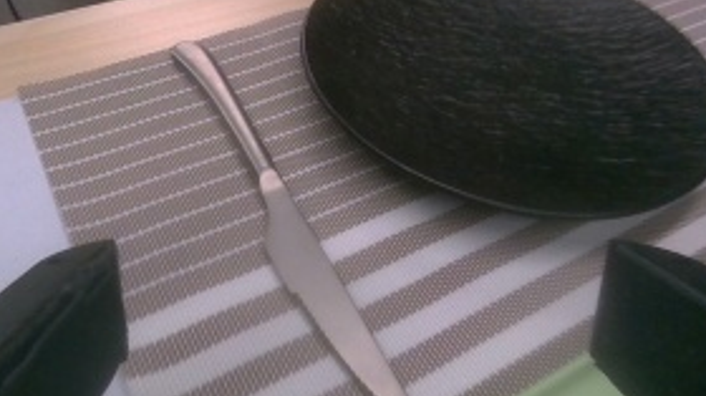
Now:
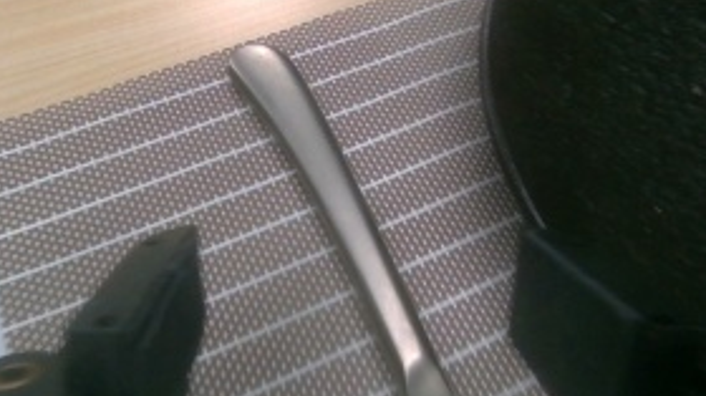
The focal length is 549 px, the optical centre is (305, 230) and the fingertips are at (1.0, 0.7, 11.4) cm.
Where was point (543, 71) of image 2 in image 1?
[339, 43]
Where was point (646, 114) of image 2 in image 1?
[399, 64]
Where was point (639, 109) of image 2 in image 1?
[395, 62]
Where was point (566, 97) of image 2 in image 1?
[352, 55]
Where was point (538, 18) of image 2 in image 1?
[337, 19]
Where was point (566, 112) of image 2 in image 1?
[351, 61]
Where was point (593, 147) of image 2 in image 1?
[366, 78]
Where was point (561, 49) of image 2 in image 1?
[350, 33]
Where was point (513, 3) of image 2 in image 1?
[322, 11]
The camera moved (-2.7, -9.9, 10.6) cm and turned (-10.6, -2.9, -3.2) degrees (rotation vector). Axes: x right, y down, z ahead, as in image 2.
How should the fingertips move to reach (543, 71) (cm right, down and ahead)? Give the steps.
In image 1: (339, 43)
Lens distortion: small
Corrected for the turn = (339, 43) rotated by (10.6, 2.9, 3.2) degrees = (386, -77)
Parallax in x = 386 - 543 = -157 px
Pixels from centre = 386 - 305 = 81 px
Depth = (focal length · move right - pixels from centre · move ahead) / parallax = (549 · (-2.7) - 81 · 10.6) / (-157) = (-1482.3 - 858.6) / (-157) = -2340.9 / (-157) = 14.9 cm
Right of the camera = (x - centre x) · depth / focal length = (543 - 305) · 14.9 / 549 = 6.5 cm
Down from the camera = (y - centre y) · depth / focal length = (71 - 230) · 14.9 / 549 = -4.3 cm
Offset = (right, down, depth) - fingertips = (6.5, -4.3, 14.9) - (1.0, 0.7, 11.4) = (5.5, -5.0, 3.5) cm
Between the fingers? no
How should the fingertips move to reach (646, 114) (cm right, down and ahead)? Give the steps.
In image 1: (399, 64)
Lens distortion: small
Corrected for the turn = (399, 64) rotated by (10.6, 2.9, 3.2) degrees = (449, -50)
Parallax in x = 449 - 646 = -197 px
Pixels from centre = 449 - 305 = 144 px
Depth = (focal length · move right - pixels from centre · move ahead) / parallax = (549 · (-2.7) - 144 · 10.6) / (-197) = (-1482.3 - 1526.4) / (-197) = -3008.7 / (-197) = 15.3 cm
Right of the camera = (x - centre x) · depth / focal length = (646 - 305) · 15.3 / 549 = 9.5 cm
Down from the camera = (y - centre y) · depth / focal length = (114 - 230) · 15.3 / 549 = -3.2 cm
Offset = (right, down, depth) - fingertips = (9.5, -3.2, 15.3) - (1.0, 0.7, 11.4) = (8.5, -3.9, 3.9) cm
Between the fingers? no
